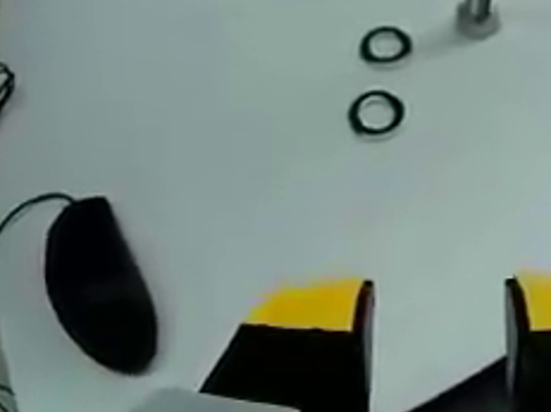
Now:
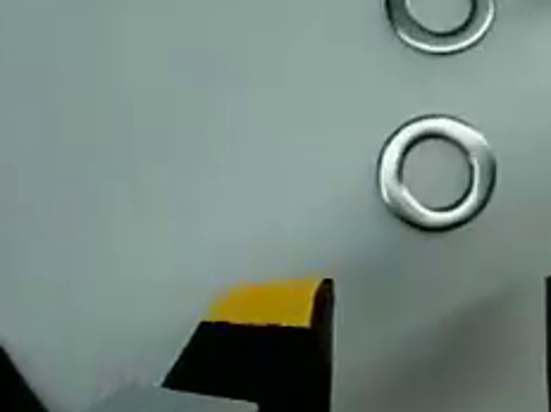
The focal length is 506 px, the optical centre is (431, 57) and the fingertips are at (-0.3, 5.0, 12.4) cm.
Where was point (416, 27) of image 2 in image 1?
[372, 59]
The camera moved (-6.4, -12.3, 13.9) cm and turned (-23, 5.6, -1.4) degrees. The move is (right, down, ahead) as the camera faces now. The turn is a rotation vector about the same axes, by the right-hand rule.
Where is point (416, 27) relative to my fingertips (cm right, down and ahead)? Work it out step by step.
Same point in image 1: (372, 59)
Lens distortion: small
Corrected for the turn = (372, 59) rotated by (23, -5.6, 1.4) degrees = (316, -160)
Disparity in y = -160 - 27 = -187 px
Pixels from centre = -160 - 57 = -217 px
Depth = (focal length * move down - pixels from centre * move ahead) / disparity = (506 * (-12.3) - (-217) * 13.9) / (-187) = (-6223.8 - (-3016.3)) / (-187) = -3207.5 / (-187) = 17.2 cm
Right of the camera = (x - centre x) * depth / focal length = (416 - 431) * 17.2 / 506 = -0.5 cm
Down from the camera = (y - centre y) * depth / focal length = (27 - 57) * 17.2 / 506 = -1.0 cm
Offset = (right, down, depth) - fingertips = (-0.5, -1.0, 17.2) - (-0.3, 5.0, 12.4) = (-0.2, -6.0, 4.8) cm
Would the fingertips close on that exact spot? no
